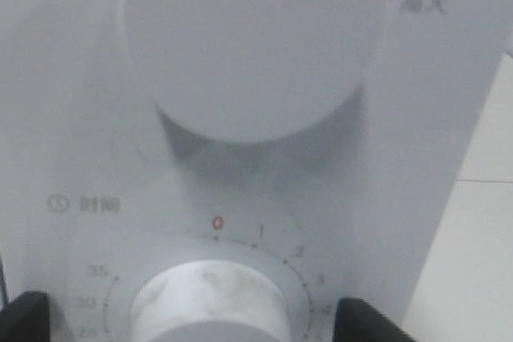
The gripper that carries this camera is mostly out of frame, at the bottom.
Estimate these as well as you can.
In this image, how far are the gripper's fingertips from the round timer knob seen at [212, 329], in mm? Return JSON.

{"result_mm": 18}

